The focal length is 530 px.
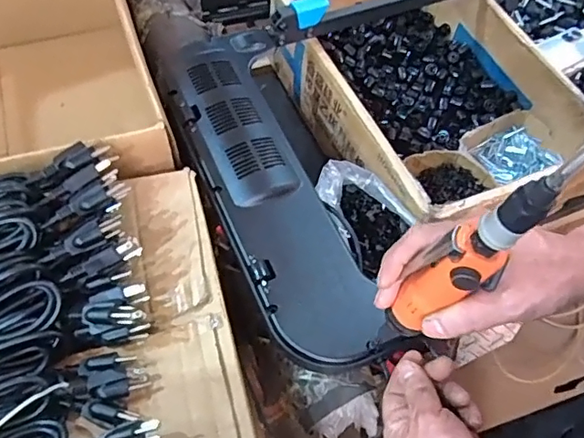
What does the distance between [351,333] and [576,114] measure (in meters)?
0.53

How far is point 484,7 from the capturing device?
91.9 centimetres

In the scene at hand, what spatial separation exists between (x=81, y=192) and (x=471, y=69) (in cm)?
72.9

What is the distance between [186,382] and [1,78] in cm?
79.6

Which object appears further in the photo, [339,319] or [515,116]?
[515,116]

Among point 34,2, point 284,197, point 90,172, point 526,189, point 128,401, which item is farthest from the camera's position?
point 34,2

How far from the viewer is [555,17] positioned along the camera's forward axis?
1.07 meters

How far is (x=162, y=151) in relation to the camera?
24.24 inches

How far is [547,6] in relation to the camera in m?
1.08

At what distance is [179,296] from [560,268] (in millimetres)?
358

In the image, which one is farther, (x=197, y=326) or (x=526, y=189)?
(x=197, y=326)

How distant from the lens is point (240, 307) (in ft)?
2.06

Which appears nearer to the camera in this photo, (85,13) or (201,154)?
(201,154)

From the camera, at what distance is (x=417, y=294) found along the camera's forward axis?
0.41m

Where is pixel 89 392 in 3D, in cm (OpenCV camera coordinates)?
(-18.4, 15.8, 48.0)

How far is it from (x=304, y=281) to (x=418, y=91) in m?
0.54

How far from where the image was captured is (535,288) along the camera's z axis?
14.61 inches

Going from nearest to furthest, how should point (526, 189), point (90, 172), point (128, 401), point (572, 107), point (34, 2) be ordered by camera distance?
point (526, 189) < point (128, 401) < point (90, 172) < point (572, 107) < point (34, 2)

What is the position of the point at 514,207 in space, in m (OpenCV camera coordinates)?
(0.130, -0.007, 0.309)

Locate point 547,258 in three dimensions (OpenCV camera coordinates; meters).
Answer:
(0.182, 0.028, 0.376)

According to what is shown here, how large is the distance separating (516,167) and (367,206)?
13.05 inches

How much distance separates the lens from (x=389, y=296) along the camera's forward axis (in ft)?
1.41

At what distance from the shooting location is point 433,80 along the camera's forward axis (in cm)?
96.2
